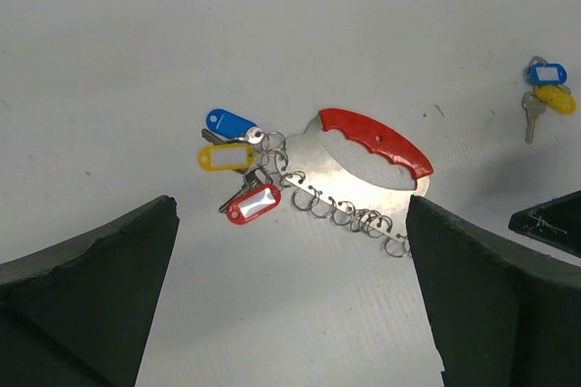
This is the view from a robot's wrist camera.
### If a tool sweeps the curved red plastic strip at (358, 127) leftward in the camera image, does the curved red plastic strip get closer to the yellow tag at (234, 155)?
Yes

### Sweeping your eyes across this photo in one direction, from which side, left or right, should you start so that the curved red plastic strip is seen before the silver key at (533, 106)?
Left

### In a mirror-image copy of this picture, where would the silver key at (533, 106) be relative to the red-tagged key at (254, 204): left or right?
Left

